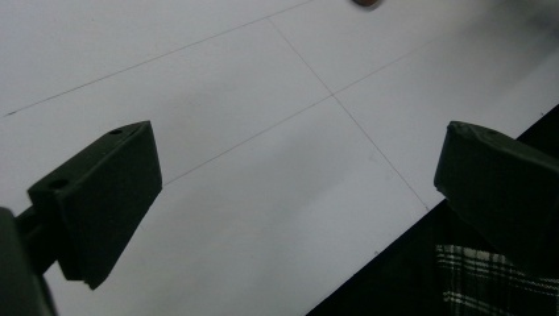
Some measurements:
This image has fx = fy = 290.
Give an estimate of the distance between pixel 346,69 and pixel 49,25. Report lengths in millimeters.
That's roughly 229 mm.
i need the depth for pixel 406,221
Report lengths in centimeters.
The depth is 18.8 cm.
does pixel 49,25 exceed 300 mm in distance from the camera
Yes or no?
no
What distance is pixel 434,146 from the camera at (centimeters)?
That's 21.5 cm.
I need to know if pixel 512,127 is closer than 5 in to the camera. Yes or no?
no
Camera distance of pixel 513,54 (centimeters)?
26.9 cm or so.
